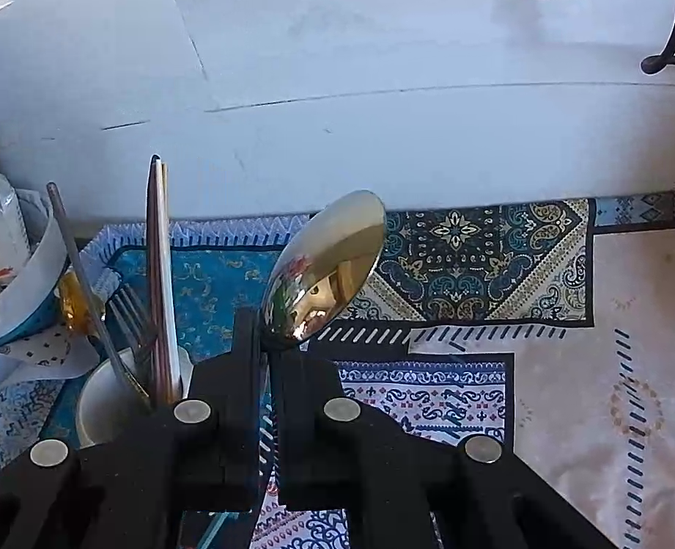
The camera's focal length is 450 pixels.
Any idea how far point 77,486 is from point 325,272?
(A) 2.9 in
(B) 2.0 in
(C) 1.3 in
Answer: A
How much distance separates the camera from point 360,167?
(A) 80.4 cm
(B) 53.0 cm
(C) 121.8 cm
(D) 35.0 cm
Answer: D
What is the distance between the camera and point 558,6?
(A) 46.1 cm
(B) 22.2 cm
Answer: B
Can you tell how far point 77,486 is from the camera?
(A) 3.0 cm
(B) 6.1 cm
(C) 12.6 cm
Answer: B
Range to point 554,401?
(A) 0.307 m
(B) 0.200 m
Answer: A
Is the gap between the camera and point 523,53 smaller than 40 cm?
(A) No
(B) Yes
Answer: B
